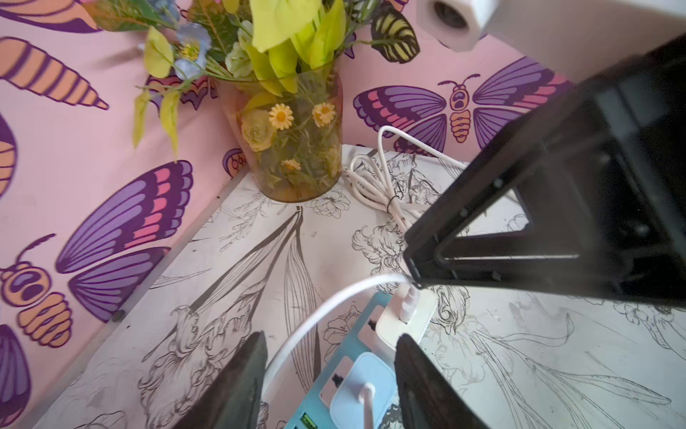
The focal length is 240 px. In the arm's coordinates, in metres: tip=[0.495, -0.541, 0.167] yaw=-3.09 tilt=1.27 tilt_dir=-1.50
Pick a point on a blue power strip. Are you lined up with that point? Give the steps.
Blue power strip: at (313, 414)
Spot straight below the gripper: (342, 391)
Error right in the picture ≈ -0.023 m
Error up in the picture ≈ -0.005 m
Picture right, in the arm's axes = (cos(yaw), sin(yaw)) = (cos(-3.09), sin(-3.09)) = (-0.999, -0.052)
Picture up, in the arm's axes = (-sin(yaw), cos(yaw)) = (0.052, -0.999)
Move = error right * picture right + error up * picture up = -0.023 * (-0.999, -0.052) + (-0.005) * (0.052, -0.999) = (0.023, 0.006) m
Target = tip + move = (0.495, -0.541) + (0.023, 0.006) = (0.518, -0.535) m
Length of the move = sqrt(0.023^2 + 0.006^2) = 0.024 m
Lined up (within 0.02 m)? 0.024 >= 0.02, so no
